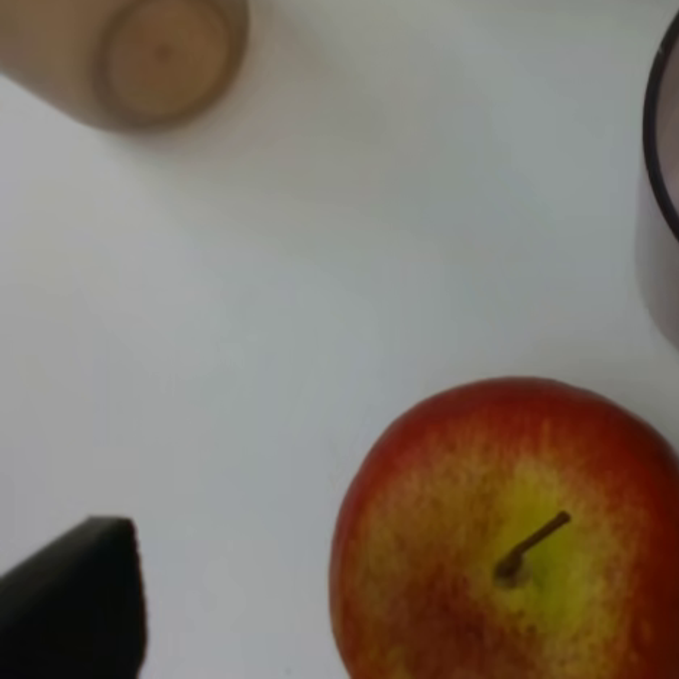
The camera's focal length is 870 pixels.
Question: Putting the apple near 526,533 and the cup near 120,55 in a lunchbox without changing their sideways order in the image, on which side does the apple near 526,533 end up: right or left?
Answer: right

Question: To list the apple near 526,533 ahead of the cup near 120,55 when naming things across the image from one edge to the other, which edge, right or left, do you begin at?
Answer: right

Question: If detections are sorted by top-left-origin y in descending order, which comes first, the apple near 526,533 or the cup near 120,55?
Answer: the apple

Question: After turning the picture upside down, would the apple near 526,533 end up nearer the top edge than the cup near 120,55?
Answer: yes

